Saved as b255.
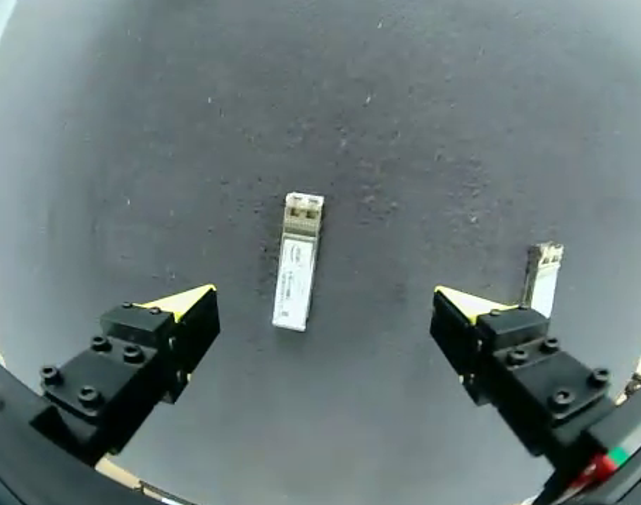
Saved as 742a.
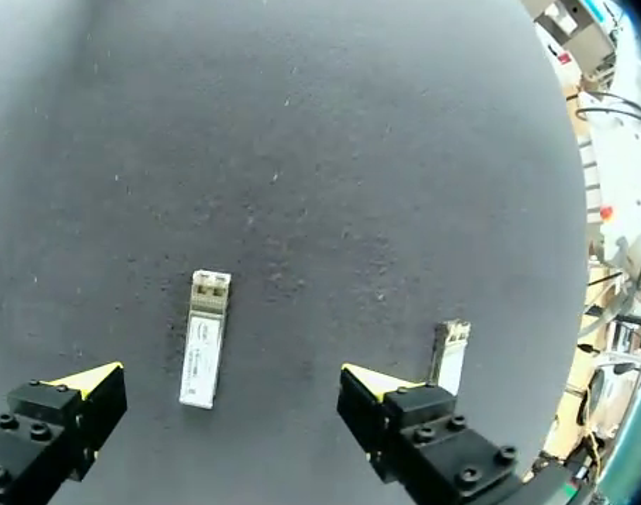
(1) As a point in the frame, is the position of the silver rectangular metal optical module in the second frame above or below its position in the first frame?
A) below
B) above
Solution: A
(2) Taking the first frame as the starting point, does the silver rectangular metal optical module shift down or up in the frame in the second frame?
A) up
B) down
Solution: B
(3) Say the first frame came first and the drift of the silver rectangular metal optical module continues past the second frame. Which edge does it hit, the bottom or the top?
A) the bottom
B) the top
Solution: A
